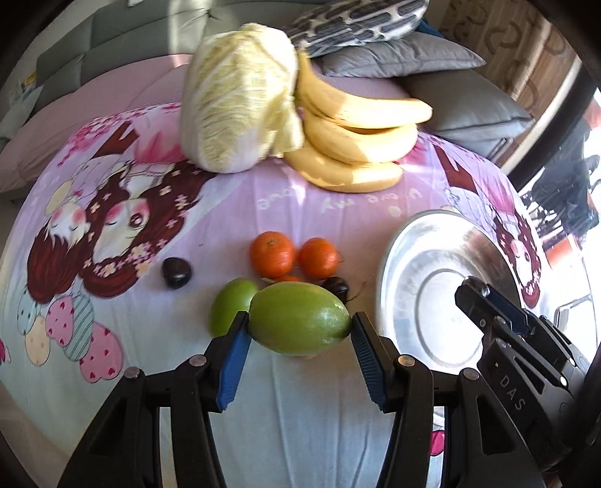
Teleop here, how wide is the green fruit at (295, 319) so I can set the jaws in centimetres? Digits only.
4.9
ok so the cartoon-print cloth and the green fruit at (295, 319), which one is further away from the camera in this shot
cartoon-print cloth
